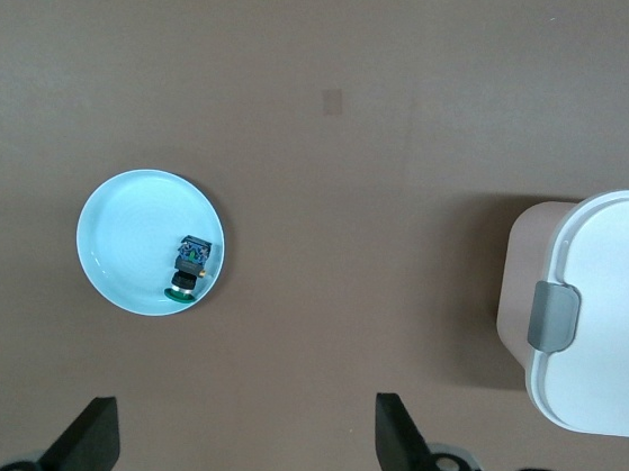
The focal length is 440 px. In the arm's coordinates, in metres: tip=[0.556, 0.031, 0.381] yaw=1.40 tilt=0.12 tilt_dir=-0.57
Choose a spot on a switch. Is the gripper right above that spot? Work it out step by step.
Switch: at (189, 263)
Going straight down, the gripper lands at: (282, 226)
Offset right in the image ≈ -0.112 m
Offset up in the image ≈ -0.039 m
Image right, in the arm's axes = (cos(yaw), sin(yaw)) = (cos(1.40), sin(1.40)) = (0.170, 0.985)
Image up, in the arm's axes = (-sin(yaw), cos(yaw)) = (-0.985, 0.170)
Move = offset right × image right + offset up × image up = -0.112 × (0.170, 0.985) + (-0.039) × (-0.985, 0.170) = (0.019, -0.117) m
Goal = tip + move = (0.556, 0.031) + (0.019, -0.117) = (0.575, -0.086) m
Length of the move = √(0.019² + (-0.117)²) = 0.119 m
Lined up (within 0.02 m)? 0.119 ≥ 0.02, so no
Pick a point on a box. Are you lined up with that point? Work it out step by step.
Box: at (590, 311)
Going straight down, the gripper lands at: (282, 226)
Offset right in the image ≈ 0.284 m
Offset up in the image ≈ -0.056 m
Image right, in the arm's axes = (cos(yaw), sin(yaw)) = (cos(1.40), sin(1.40)) = (0.170, 0.985)
Image up, in the arm's axes = (-sin(yaw), cos(yaw)) = (-0.985, 0.170)
Move = offset right × image right + offset up × image up = 0.284 × (0.170, 0.985) + (-0.056) × (-0.985, 0.170) = (0.103, 0.270) m
Goal = tip + move = (0.556, 0.031) + (0.103, 0.270) = (0.659, 0.301) m
Length of the move = √(0.103² + 0.270²) = 0.289 m
Lined up (within 0.02 m)? 0.289 ≥ 0.02, so no
